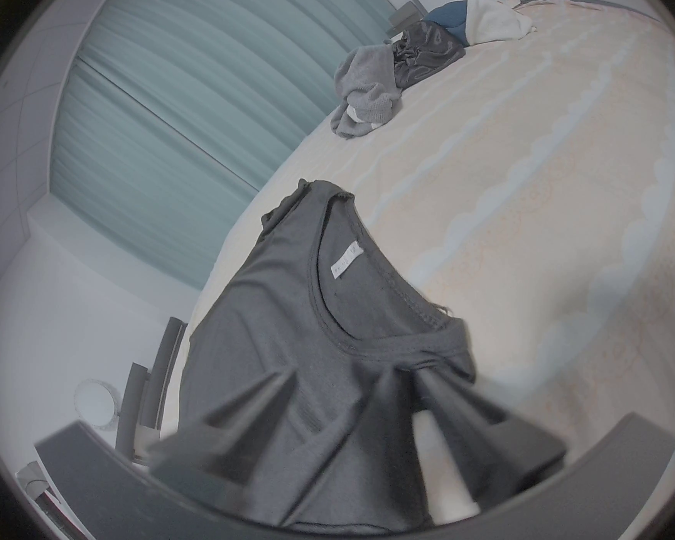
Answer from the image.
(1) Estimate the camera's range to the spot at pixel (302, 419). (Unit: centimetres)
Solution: roughly 12.6 cm
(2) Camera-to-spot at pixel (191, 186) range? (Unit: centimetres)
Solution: roughly 142.1 cm
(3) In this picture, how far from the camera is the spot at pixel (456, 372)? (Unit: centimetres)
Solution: roughly 7.5 cm
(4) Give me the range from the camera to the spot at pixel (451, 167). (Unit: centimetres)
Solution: roughly 12.7 cm
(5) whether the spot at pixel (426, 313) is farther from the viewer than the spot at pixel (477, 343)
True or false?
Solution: true
